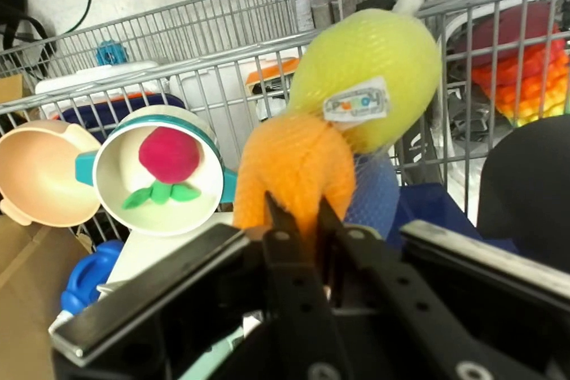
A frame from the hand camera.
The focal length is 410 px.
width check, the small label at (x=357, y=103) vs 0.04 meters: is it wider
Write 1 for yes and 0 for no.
0
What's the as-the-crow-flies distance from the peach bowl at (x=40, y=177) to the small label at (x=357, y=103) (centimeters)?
40.9 centimeters
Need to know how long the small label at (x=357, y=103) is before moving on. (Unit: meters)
0.026 meters
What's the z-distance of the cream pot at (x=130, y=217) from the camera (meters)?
0.430 meters
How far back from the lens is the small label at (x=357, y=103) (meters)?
0.167 meters
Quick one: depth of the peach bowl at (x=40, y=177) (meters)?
0.476 meters
